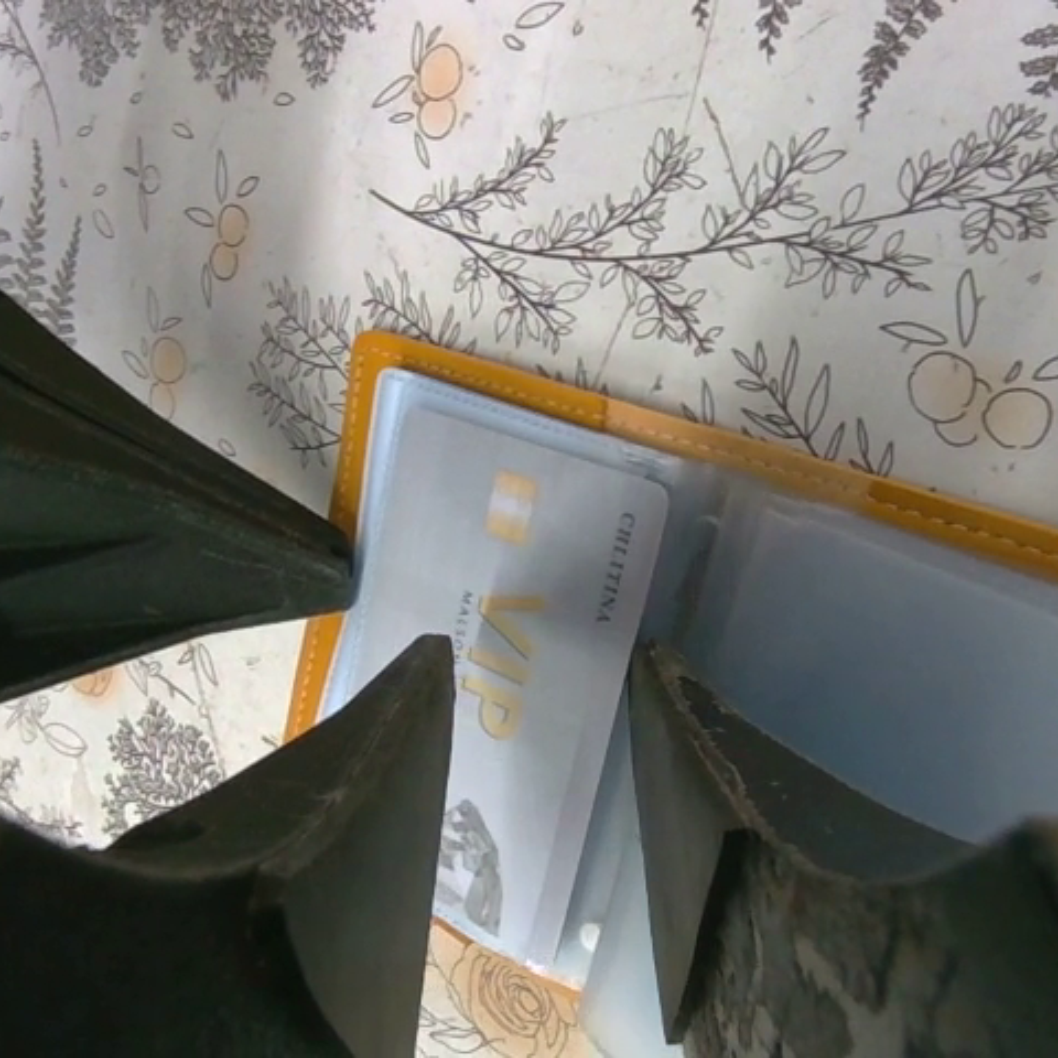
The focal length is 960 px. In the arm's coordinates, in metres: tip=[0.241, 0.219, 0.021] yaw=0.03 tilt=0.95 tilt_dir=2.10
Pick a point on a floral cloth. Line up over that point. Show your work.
Floral cloth: at (1026, 247)
Where the gripper would land: (579, 644)
Gap right in the picture ~ 0.066 m
Gap up in the picture ~ 0.057 m
Picture right, in the arm's axes = (cos(yaw), sin(yaw)) = (cos(0.03), sin(0.03)) = (1.000, 0.030)
Picture up, in the arm's axes = (-sin(yaw), cos(yaw)) = (-0.030, 1.000)
Move = gap right * picture right + gap up * picture up = 0.066 * (1.000, 0.030) + 0.057 * (-0.030, 1.000) = (0.064, 0.059) m
Goal = tip + move = (0.241, 0.219) + (0.064, 0.059) = (0.305, 0.278) m
Length of the move = sqrt(0.064**2 + 0.059**2) = 0.087 m
Already lined up (within 0.02 m)? 0.087 >= 0.02, so no
